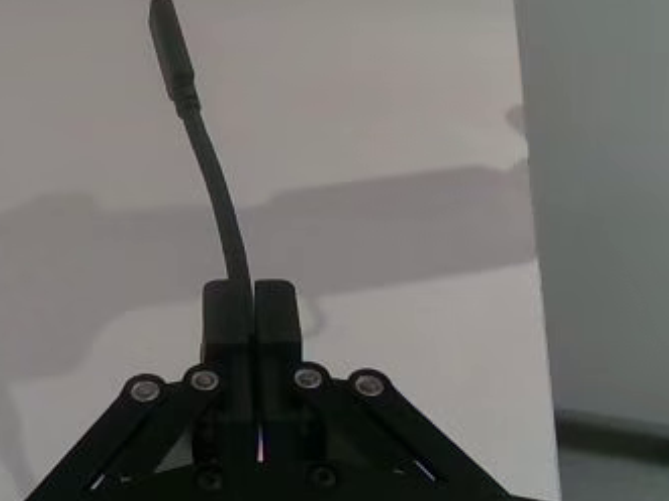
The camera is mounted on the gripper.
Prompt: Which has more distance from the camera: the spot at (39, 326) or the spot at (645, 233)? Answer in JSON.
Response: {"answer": "spot at (645, 233)"}

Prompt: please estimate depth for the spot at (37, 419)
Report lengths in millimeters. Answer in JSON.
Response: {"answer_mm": 267}

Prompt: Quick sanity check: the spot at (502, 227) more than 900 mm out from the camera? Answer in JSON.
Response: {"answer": false}

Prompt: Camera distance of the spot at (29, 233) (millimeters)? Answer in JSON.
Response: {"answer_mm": 332}

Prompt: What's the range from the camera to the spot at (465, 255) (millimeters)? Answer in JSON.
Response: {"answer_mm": 331}

